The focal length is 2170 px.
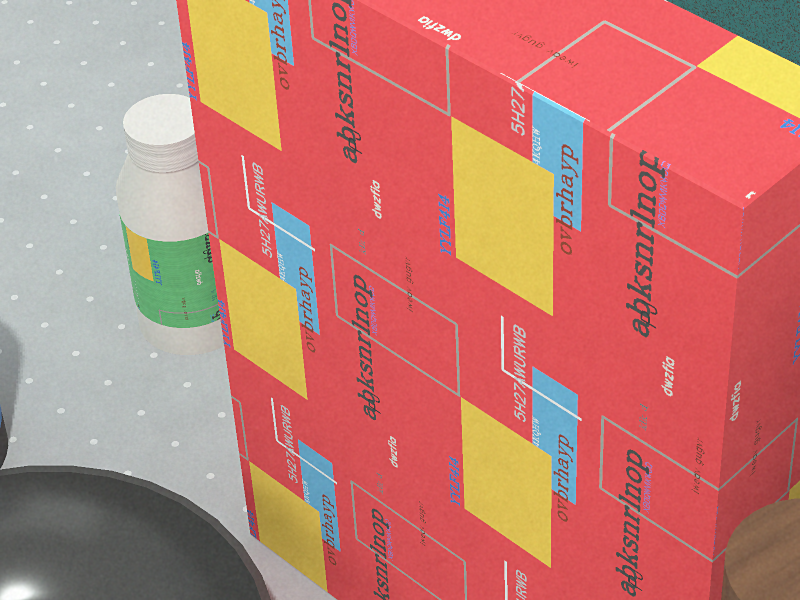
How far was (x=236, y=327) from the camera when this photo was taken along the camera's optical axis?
0.704 m

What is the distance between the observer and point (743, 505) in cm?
57.5

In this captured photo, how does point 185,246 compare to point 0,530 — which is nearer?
point 0,530

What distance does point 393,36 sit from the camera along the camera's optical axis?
554 mm

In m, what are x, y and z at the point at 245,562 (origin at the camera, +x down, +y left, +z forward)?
(0.087, 0.051, 0.718)

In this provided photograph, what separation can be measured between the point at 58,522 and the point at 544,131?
0.983 ft

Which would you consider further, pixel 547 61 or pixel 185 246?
pixel 185 246

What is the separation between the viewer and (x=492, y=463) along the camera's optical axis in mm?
632

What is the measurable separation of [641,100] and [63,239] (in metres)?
0.434

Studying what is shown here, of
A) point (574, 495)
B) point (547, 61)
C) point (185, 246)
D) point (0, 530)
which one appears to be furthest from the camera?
point (185, 246)

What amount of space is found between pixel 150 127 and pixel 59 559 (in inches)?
6.34

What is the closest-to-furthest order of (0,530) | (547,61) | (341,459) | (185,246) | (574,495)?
(547,61) → (574,495) → (341,459) → (0,530) → (185,246)

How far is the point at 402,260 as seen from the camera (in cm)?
60.8

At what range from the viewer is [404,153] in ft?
1.899

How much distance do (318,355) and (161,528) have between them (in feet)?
0.362

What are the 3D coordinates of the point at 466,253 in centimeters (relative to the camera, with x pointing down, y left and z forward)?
(-1.3, -1.8, 58.3)

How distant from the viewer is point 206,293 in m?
0.832

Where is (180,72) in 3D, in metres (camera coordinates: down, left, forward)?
(-0.103, 0.100, 0.985)

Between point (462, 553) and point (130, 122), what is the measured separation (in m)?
0.224

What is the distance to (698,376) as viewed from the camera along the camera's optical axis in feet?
1.764

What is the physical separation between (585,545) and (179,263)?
10.05 inches

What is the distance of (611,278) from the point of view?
0.542 m
